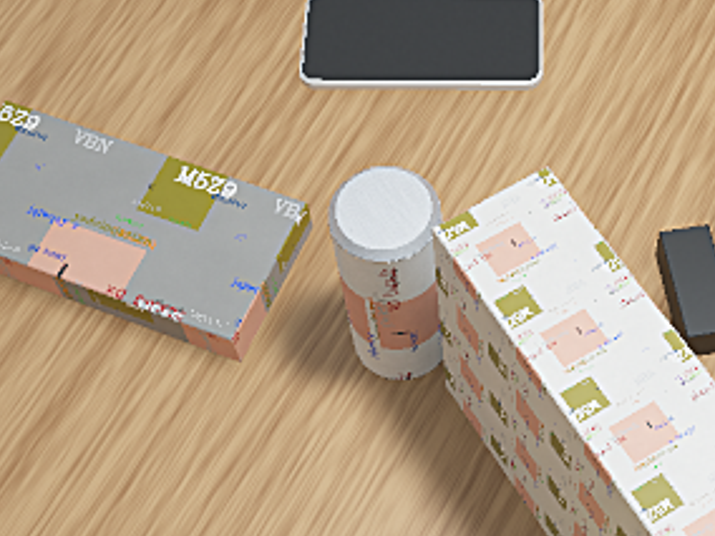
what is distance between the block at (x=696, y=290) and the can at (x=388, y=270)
18.8 cm.
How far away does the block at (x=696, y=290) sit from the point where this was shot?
74.5 cm.
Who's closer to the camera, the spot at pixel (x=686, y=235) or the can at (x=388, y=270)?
The can at (x=388, y=270).
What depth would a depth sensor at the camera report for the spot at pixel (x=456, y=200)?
81.9 cm.
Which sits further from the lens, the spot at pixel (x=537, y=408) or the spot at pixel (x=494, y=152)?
The spot at pixel (x=494, y=152).
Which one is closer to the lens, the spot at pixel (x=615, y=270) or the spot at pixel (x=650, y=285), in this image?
The spot at pixel (x=615, y=270).
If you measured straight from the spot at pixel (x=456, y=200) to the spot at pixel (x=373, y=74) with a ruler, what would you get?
9.9 cm.
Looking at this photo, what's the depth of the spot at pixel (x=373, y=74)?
85.9 cm.
